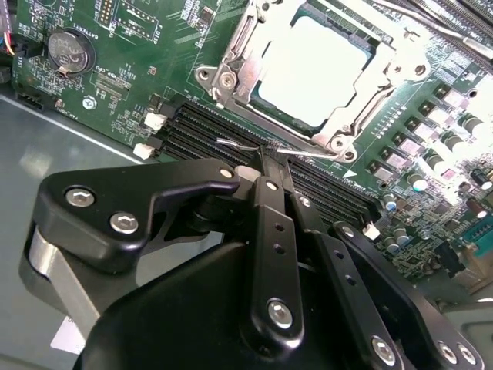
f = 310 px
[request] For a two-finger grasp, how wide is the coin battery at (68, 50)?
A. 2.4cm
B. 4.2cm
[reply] A
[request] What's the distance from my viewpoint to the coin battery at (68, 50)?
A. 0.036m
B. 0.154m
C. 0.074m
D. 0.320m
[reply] B
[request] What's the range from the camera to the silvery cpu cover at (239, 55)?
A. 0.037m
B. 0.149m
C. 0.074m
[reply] B
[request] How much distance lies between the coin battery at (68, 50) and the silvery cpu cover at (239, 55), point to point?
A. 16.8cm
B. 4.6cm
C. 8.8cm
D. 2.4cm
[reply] C
